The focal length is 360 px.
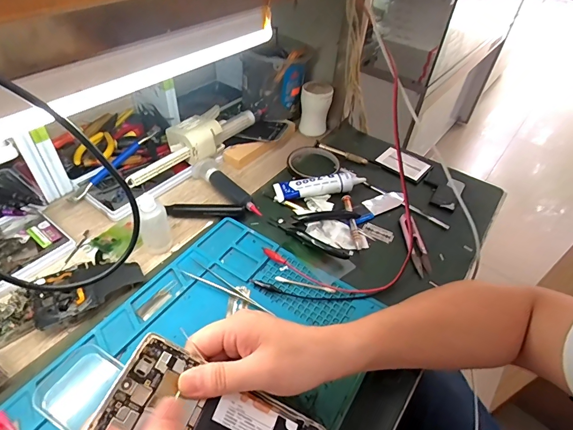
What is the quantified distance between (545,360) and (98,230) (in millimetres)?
517

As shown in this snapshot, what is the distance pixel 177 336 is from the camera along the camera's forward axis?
0.372 meters

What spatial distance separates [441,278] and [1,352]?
0.490 meters

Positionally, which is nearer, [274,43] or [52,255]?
[52,255]

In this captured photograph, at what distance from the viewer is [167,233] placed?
448mm

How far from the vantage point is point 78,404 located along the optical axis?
12.58 inches

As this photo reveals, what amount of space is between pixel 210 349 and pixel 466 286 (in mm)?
251

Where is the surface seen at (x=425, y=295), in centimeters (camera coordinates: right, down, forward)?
(13.6, 7.9, 35.5)

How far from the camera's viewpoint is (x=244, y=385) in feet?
0.847

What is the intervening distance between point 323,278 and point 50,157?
1.257 ft

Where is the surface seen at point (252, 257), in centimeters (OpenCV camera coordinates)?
(-4.2, 5.2, 44.8)

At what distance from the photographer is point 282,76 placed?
23.84 inches

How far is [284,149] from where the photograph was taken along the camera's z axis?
62.2 cm

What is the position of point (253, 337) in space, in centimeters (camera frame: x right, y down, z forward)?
(-2.5, 9.2, 27.1)

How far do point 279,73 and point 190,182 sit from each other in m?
0.235

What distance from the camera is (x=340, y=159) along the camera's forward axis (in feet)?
2.000

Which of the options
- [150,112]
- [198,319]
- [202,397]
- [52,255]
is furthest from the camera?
[150,112]

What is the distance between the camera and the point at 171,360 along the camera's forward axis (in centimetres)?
26.8

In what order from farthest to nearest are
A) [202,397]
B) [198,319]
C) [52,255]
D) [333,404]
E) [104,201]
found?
[104,201], [52,255], [198,319], [333,404], [202,397]

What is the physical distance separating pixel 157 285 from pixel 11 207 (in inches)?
9.04

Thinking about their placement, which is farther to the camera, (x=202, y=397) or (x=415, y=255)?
(x=415, y=255)

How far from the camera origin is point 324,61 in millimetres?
743

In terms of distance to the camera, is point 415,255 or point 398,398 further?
point 415,255
